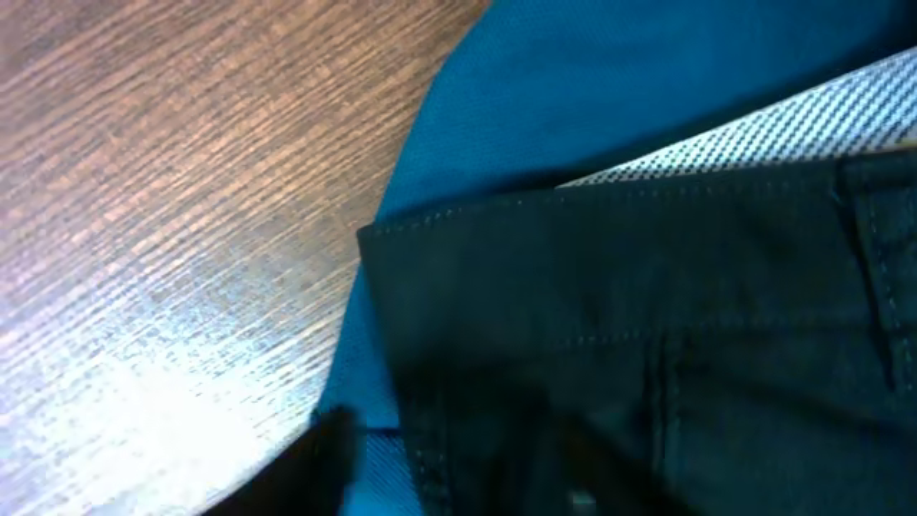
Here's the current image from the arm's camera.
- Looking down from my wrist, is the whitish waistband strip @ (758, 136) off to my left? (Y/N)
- N.
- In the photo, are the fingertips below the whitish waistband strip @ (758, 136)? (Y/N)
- Y.
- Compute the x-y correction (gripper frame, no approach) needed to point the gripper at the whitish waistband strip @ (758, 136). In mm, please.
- Right 65 millimetres, then up 53 millimetres.
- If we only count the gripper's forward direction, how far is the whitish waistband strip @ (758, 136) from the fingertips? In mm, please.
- About 29 millimetres.
